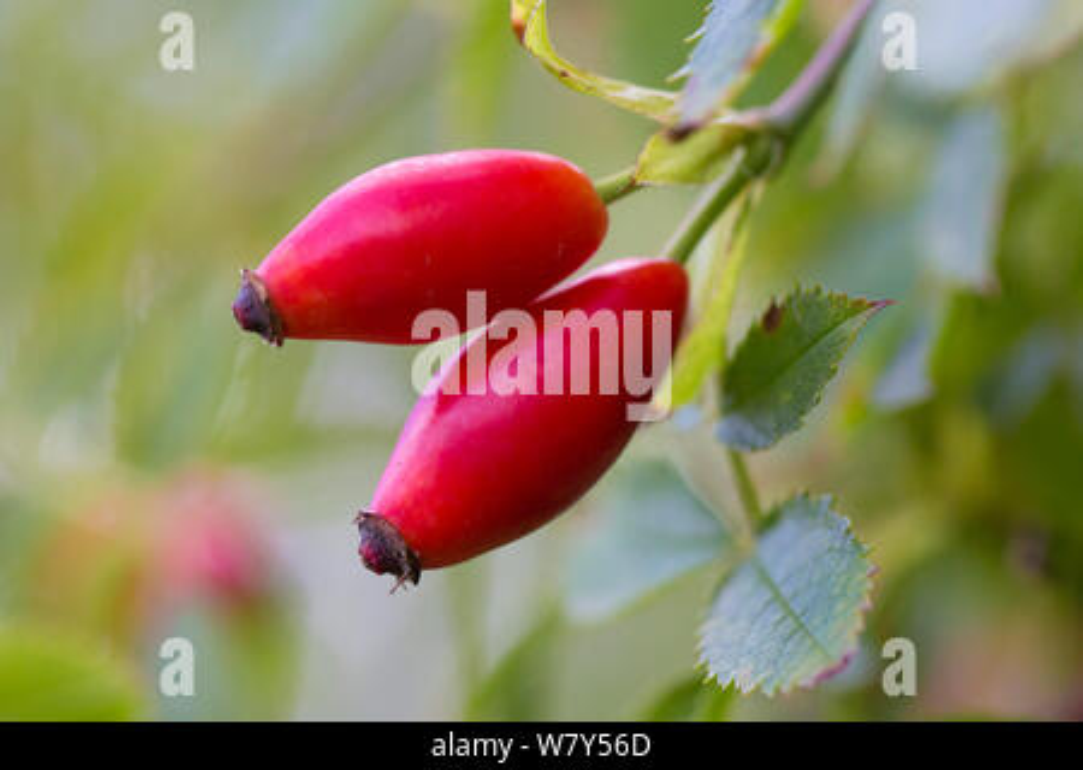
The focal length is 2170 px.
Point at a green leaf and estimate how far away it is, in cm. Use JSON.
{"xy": [790, 602], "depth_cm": 13.1}
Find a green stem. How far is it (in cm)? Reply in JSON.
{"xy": [720, 198], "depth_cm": 13.5}
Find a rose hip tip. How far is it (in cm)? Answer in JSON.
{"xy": [386, 549], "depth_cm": 12.1}
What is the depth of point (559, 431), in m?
0.12
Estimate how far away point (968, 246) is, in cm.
17.0
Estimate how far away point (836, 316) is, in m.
0.13
